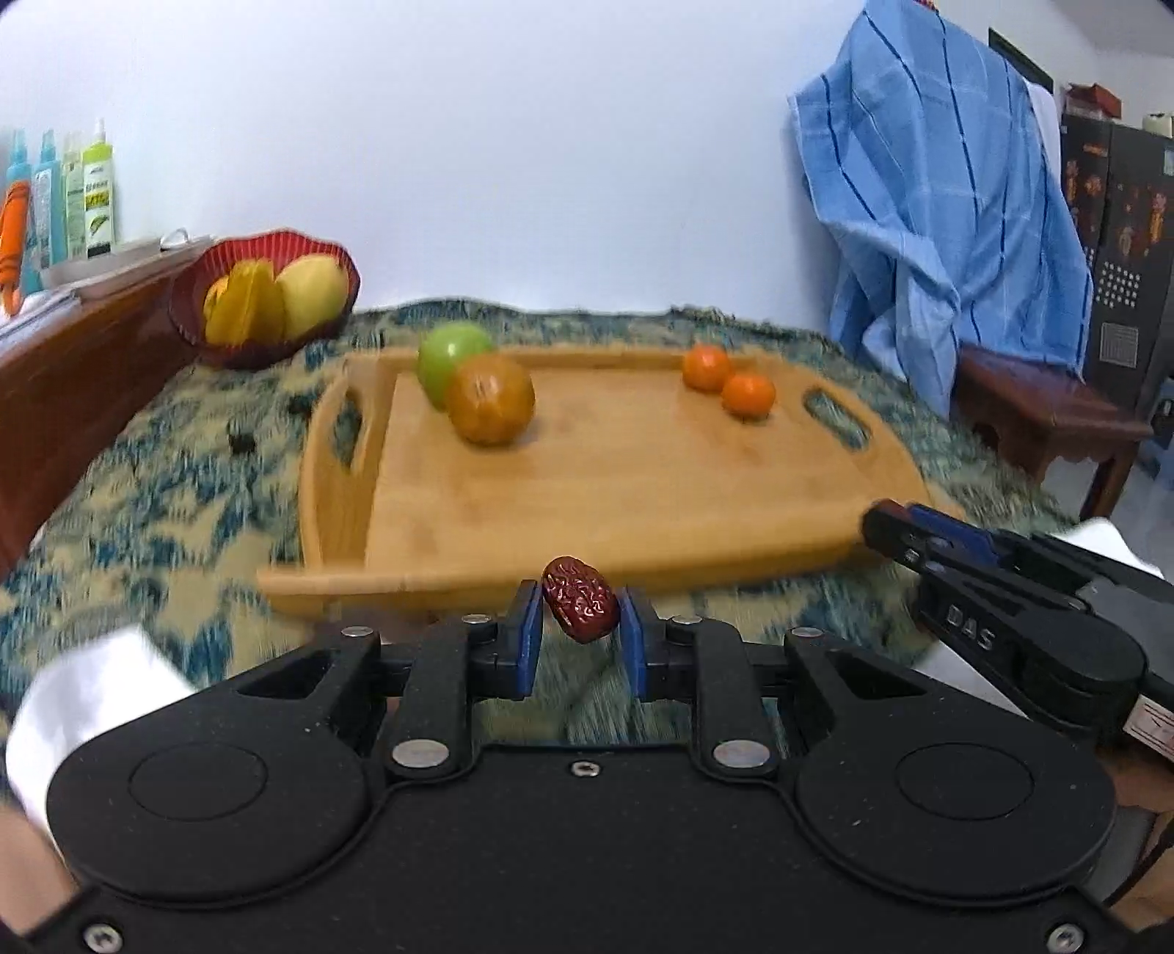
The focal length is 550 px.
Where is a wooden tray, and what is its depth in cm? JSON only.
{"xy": [624, 507], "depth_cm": 29.3}
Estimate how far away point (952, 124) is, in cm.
64.3
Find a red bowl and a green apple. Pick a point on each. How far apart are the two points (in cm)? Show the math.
Red bowl: pixel (280, 249), depth ≈ 55.7 cm
Green apple: pixel (452, 360), depth ≈ 34.4 cm
Gap across the image ≈ 34.4 cm
Depth gap = 55.7 − 34.4 = 21.3 cm
Distance = √(gap across the image² + depth gap²) = √(34.4² + 21.3²) = 40.5 cm
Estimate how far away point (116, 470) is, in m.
0.299
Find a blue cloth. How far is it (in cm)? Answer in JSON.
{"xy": [940, 206], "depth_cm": 65.9}
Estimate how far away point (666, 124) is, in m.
0.689
